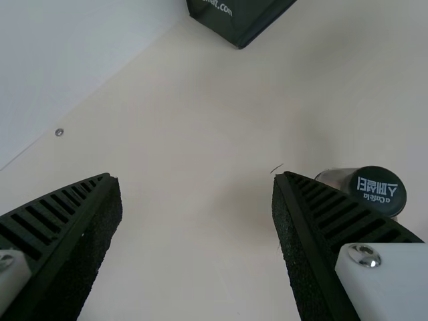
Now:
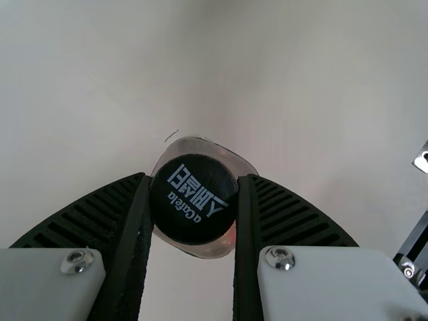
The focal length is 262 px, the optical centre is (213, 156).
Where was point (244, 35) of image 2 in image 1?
[341, 88]
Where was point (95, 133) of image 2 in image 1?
[208, 158]
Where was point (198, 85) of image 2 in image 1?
[301, 127]
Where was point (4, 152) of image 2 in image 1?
[129, 167]
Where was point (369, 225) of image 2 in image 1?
out of view
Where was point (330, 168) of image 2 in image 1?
[426, 211]
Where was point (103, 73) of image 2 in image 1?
[217, 110]
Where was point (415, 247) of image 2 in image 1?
out of view
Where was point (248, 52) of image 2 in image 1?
[345, 102]
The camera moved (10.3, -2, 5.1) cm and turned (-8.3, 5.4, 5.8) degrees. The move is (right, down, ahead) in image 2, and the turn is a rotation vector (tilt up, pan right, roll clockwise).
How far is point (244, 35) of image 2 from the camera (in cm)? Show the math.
Same point in image 1: (341, 88)
Lens distortion: small
Corrected for the turn = (341, 88) rotated by (8.3, -5.4, -5.8) degrees = (308, 38)
Parallax in x = 308 - 244 = 64 px
Pixels from centre = 308 - 213 = 95 px
Depth = (focal length × move right - pixels from centre × move ahead) / parallax = (262 × 10.3 - 95 × 5.1) / 64 = (2698.6 - 484.5) / 64 = 2214.1 / 64 = 34.6 cm
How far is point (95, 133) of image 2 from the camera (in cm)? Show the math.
Same point in image 1: (208, 158)
Lens distortion: small
Corrected for the turn = (208, 158) rotated by (8.3, -5.4, -5.8) degrees = (181, 122)
Parallax in x = 181 - 95 = 86 px
Pixels from centre = 181 - 213 = -32 px
Depth = (focal length × move right - pixels from centre × move ahead) / parallax = (262 × 10.3 - (-32) × 5.1) / 86 = (2698.6 - (-163.2)) / 86 = 2861.8 / 86 = 33.3 cm
